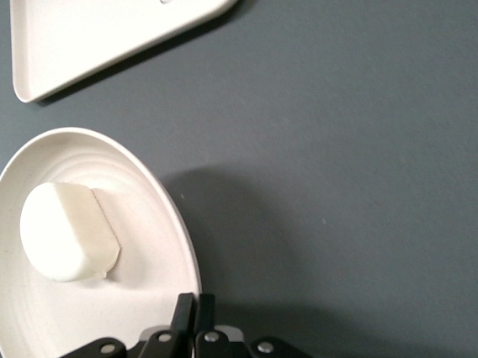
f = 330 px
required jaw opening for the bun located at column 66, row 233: 0.053 m.
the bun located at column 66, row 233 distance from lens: 0.189 m.
